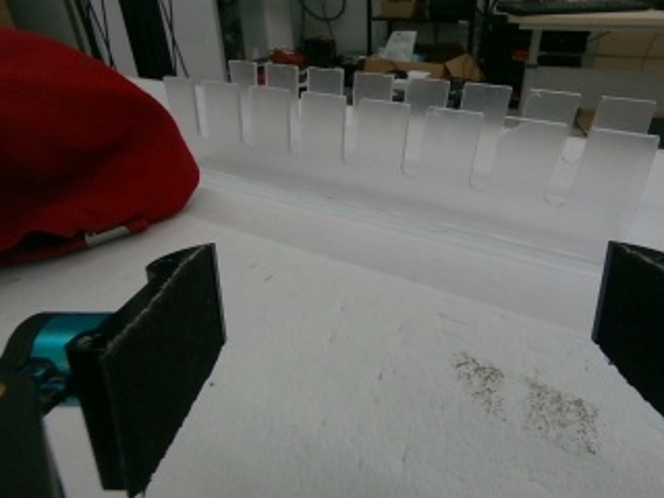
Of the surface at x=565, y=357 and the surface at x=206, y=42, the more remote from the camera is the surface at x=206, y=42.
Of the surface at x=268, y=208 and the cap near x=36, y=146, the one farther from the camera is the surface at x=268, y=208.
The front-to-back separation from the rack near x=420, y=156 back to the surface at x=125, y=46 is 111.2 cm.
